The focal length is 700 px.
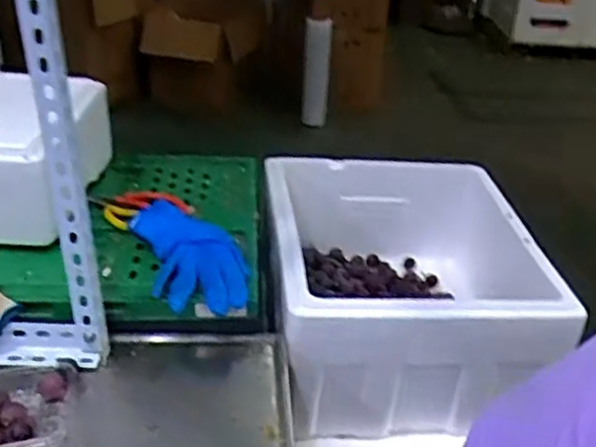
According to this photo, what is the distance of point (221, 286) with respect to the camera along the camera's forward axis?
0.803 m

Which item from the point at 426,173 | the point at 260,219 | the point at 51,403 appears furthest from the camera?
the point at 426,173

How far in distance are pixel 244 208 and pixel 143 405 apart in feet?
1.128

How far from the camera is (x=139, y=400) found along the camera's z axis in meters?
0.733

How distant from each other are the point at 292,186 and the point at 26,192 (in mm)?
420

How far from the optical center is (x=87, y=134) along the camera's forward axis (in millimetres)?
1010

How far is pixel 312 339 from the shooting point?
79.9 cm

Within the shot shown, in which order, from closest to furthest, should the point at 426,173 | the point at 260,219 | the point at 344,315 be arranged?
the point at 344,315
the point at 260,219
the point at 426,173

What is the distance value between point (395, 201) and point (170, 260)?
421 mm

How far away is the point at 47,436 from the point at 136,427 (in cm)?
8.1

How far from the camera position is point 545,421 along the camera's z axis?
249 millimetres

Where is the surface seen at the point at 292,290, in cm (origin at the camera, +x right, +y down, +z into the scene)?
(-0.6, 7.9, 82.3)

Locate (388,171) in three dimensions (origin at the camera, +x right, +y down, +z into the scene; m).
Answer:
(0.140, -0.081, 1.088)

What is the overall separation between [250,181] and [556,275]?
45.6 centimetres

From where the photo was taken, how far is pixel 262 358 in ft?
2.540

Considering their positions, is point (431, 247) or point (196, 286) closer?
point (196, 286)

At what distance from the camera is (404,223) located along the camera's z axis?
112.6 cm

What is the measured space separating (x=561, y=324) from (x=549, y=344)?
0.030m

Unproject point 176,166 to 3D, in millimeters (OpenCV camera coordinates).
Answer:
(-180, -84, 1066)

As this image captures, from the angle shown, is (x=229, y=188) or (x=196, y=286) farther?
(x=229, y=188)

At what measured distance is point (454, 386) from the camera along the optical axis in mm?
850

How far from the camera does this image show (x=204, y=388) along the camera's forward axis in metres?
0.743

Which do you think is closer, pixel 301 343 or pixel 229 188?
pixel 301 343
